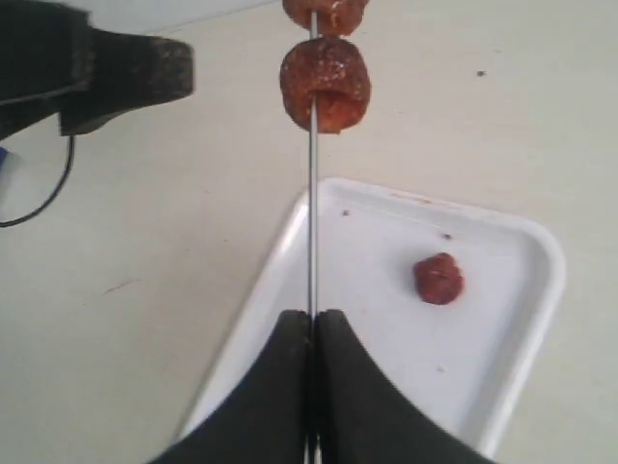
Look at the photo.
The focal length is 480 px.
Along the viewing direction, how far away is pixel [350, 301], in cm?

30.6 cm

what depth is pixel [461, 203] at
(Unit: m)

0.284 m

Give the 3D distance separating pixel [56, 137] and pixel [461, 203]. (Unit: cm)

76.8 cm

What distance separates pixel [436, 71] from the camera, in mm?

337 mm

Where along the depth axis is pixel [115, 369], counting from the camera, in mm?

449 mm

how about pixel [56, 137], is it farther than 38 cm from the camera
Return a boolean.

True

